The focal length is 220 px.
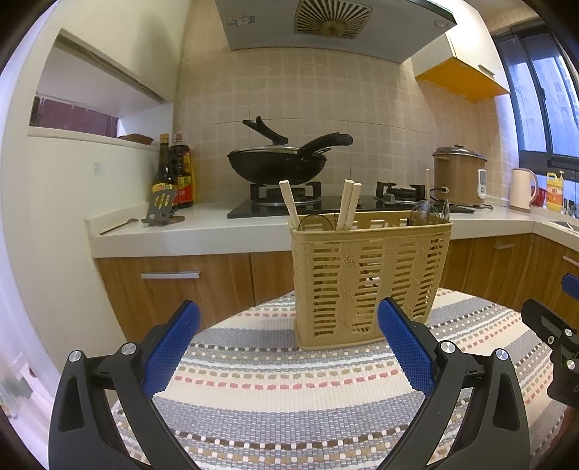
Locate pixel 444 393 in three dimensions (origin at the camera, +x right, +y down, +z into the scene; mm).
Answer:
(47, 46, 42)

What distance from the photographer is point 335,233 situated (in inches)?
7.70

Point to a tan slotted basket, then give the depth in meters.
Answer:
(368,278), 0.215 meters

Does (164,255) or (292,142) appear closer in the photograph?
(164,255)

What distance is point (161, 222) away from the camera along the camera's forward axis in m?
0.437

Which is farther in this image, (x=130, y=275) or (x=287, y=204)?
(x=130, y=275)

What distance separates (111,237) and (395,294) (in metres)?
0.537

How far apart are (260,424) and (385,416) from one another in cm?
11.4

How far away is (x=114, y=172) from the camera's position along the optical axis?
471mm

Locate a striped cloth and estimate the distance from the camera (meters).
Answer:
(289, 397), 0.178 meters

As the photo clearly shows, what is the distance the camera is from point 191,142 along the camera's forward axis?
877 mm

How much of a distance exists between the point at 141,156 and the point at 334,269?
75.3cm

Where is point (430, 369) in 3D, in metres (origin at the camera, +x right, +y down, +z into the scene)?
(0.050, 0.046, 0.057)

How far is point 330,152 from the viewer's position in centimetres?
93.7

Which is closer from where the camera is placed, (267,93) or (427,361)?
(427,361)

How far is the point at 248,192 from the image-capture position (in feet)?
3.161

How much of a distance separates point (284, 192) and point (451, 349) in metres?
0.163

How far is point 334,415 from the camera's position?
0.154 meters

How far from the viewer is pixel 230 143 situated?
2.938ft
